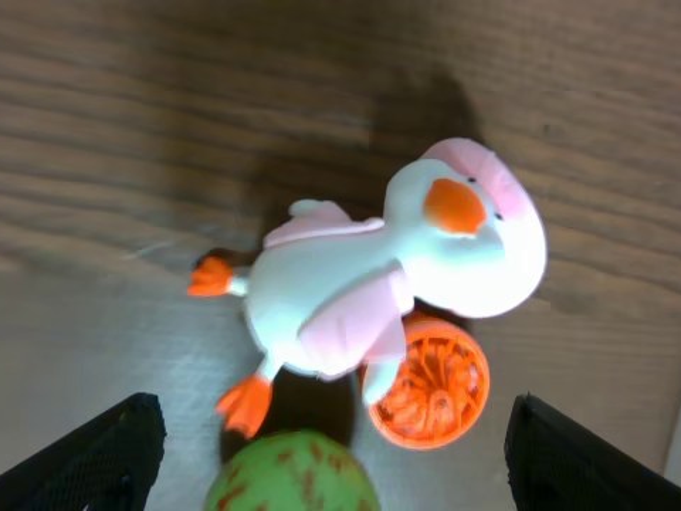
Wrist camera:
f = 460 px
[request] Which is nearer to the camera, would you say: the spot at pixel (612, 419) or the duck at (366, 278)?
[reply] duck at (366, 278)
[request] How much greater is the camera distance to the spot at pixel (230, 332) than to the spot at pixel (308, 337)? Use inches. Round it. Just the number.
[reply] 2
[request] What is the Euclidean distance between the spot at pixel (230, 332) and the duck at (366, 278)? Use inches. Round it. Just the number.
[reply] 3
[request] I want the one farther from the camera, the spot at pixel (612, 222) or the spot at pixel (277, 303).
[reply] spot at pixel (612, 222)
